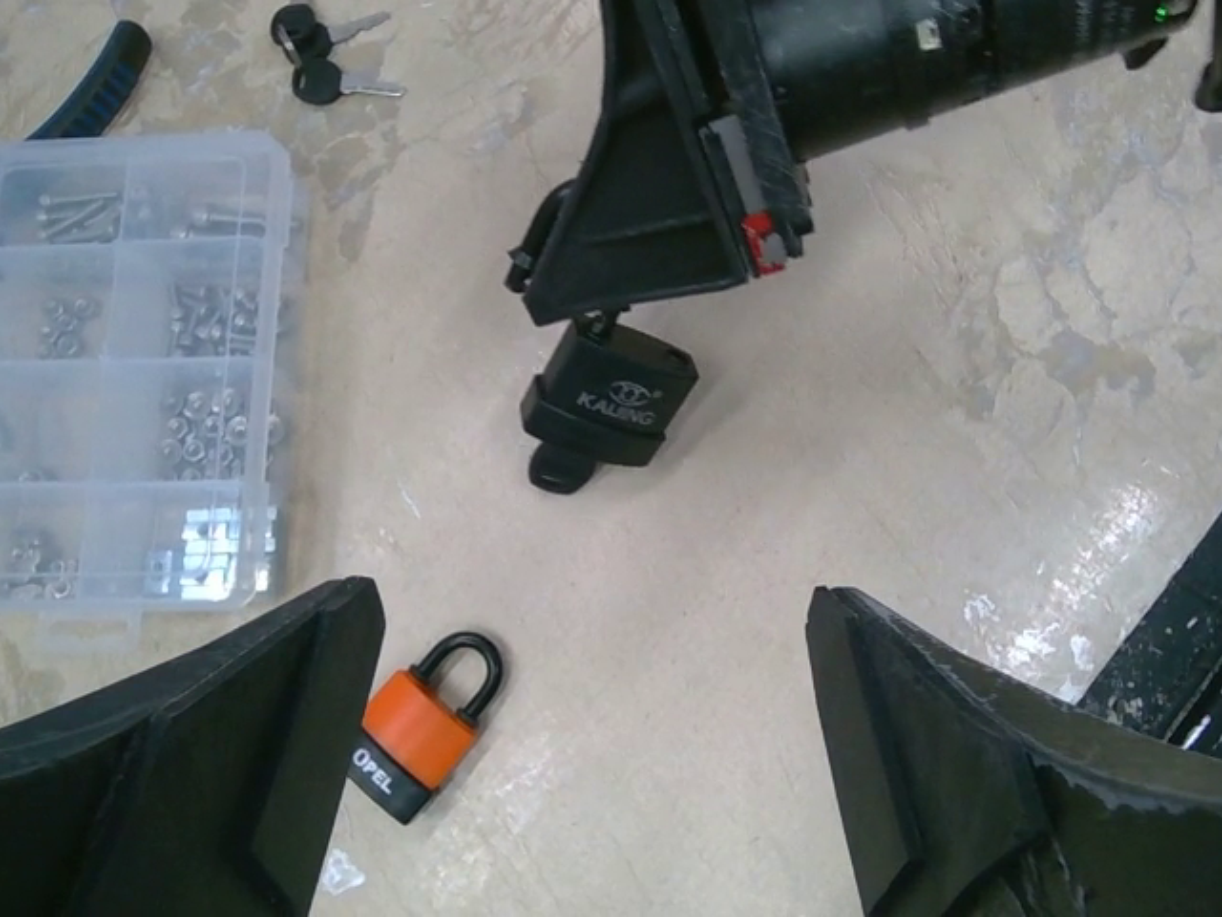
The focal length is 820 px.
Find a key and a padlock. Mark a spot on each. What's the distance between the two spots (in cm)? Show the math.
Key: pixel (321, 85), depth ≈ 39.2 cm
Padlock: pixel (417, 740), depth ≈ 31.5 cm
Gap in the image plane ≈ 29.7 cm
Depth gap = 39.2 - 31.5 = 7.7 cm
Distance = √(gap in the image plane² + depth gap²) = √(29.7² + 7.7²) = 30.7 cm
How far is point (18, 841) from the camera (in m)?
0.06
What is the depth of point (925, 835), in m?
0.09
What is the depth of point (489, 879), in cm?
32.4
